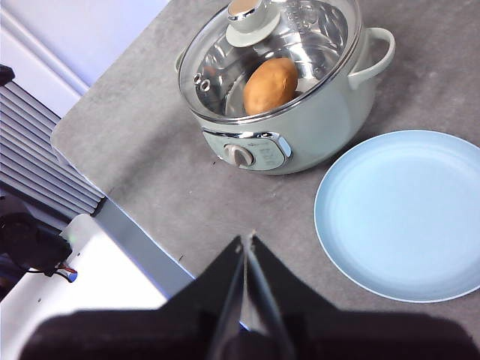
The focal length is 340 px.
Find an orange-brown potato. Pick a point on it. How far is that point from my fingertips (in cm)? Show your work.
Where the fingertips would meet: at (245, 244), depth ≈ 13.4 cm
Orange-brown potato: at (270, 85), depth ≈ 43.6 cm
Forward = object depth - fingertip depth = 43.6 - 13.4 = 30.2 cm
Right of the fingertips ≈ 3.1 cm
Down from the fingertips ≈ -14.7 cm
Total distance = √(forward² + right² + down²) = √(30.2² + 3.1² + (-14.7)²) = 33.7 cm
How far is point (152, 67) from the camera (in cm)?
76.7
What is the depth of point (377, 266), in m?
0.37
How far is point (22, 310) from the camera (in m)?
0.56
